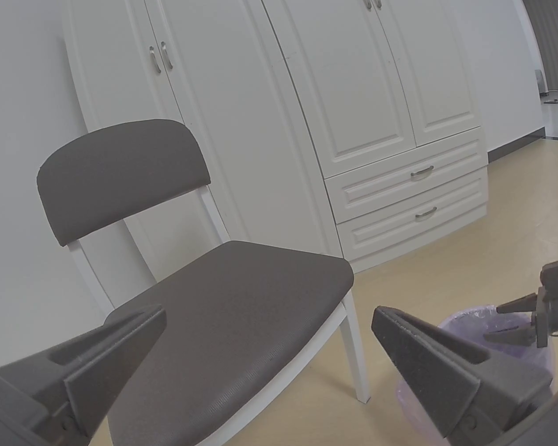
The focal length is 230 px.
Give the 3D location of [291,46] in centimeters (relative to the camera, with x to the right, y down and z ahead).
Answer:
(4.9, -58.6, 63.4)

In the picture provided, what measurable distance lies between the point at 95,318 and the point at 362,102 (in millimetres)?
1325

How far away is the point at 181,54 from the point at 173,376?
872 mm

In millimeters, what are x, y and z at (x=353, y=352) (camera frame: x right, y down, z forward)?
(146, 253, 408)

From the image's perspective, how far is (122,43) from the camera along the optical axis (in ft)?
1.857

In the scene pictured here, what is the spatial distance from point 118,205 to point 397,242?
3.271ft

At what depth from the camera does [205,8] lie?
0.558m

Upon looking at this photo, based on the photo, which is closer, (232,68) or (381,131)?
(232,68)

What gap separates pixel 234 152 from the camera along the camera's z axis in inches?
29.69

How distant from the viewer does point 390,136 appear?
76.6 centimetres

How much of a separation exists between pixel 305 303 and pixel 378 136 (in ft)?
2.324

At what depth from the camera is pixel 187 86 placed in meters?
0.657

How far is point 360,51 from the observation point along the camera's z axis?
2.130 ft

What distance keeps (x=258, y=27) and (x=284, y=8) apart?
0.385 feet

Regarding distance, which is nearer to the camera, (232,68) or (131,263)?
(232,68)

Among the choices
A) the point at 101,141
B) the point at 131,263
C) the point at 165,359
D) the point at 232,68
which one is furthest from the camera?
the point at 131,263

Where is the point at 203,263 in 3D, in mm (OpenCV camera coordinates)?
(-171, 93, 505)

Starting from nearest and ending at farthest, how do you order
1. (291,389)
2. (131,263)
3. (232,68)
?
(291,389)
(232,68)
(131,263)

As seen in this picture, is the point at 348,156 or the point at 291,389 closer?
the point at 291,389

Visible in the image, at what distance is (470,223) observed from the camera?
935 mm

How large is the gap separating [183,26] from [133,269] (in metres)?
1.141

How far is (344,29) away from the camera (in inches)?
24.29

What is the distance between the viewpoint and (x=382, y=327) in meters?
0.088
